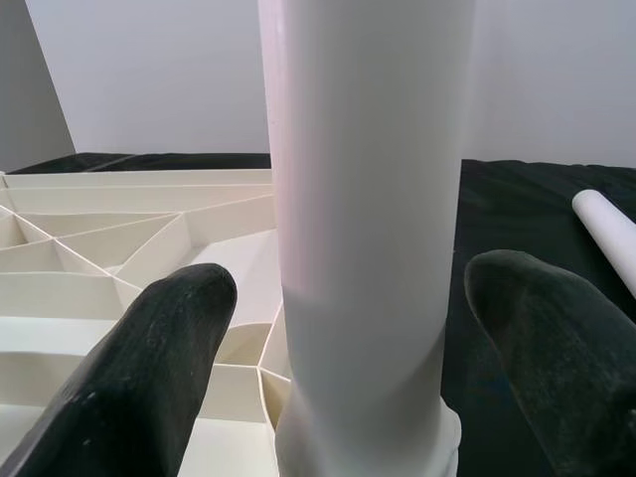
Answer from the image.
[request] Let me know the depth of the point at [349, 48].
[reply] About 6.3 cm
[request] Find the depth of the point at [556, 410].
[reply] About 6.7 cm
[request] Next: the point at [103, 245] or the point at [534, 280], which is closer to the camera?
[reply] The point at [534, 280]
[request] From the camera's point of view, which is nearer: the point at [564, 204] or the point at [552, 367]?
[reply] The point at [552, 367]
[request] Checking: how far is the point at [349, 48] from the point at [534, 280]?
[reply] About 5.5 cm
[request] In this picture, how far from the camera is the point at [409, 44]?
[reply] About 6.2 cm
[request] Between the point at [564, 204] and the point at [552, 367], how far is it?
[reply] About 46.2 cm
